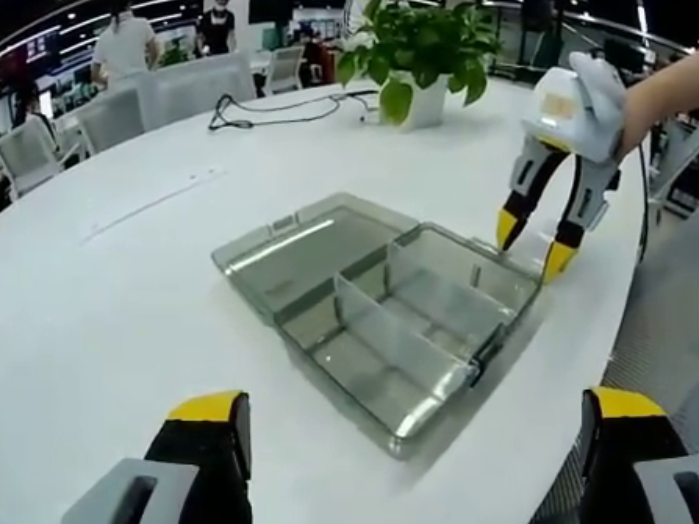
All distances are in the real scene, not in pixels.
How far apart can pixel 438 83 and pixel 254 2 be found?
3.570m

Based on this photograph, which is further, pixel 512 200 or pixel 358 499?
pixel 512 200

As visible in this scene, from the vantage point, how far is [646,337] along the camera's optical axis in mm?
200

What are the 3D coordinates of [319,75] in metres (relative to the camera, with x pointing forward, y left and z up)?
(3.573, 0.451, 2.243)

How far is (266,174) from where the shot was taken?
0.493 metres

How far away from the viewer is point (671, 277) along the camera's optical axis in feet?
0.682

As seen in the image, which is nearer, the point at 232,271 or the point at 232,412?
the point at 232,412

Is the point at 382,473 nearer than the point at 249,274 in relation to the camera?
Yes

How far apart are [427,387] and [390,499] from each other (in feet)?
0.268

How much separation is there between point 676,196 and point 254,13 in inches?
182.75

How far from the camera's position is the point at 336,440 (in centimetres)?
18.1

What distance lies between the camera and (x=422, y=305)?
26.4 cm

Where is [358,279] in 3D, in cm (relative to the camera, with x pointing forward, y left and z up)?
(25.1, -0.7, -1.3)

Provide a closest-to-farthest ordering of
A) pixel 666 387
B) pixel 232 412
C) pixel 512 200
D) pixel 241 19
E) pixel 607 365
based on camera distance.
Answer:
1. pixel 232 412
2. pixel 666 387
3. pixel 607 365
4. pixel 512 200
5. pixel 241 19

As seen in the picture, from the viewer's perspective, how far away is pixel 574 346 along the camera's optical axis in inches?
8.40

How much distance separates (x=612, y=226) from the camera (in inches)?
13.64

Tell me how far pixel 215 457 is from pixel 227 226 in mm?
337

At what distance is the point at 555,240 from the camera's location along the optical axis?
247mm

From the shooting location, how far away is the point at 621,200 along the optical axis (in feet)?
1.334

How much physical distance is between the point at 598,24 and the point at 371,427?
5.959 meters

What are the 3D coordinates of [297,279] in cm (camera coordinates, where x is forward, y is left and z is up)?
(25.7, 4.1, -1.3)

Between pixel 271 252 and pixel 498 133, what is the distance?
611 mm

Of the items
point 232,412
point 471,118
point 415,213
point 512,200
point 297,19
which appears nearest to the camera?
point 232,412
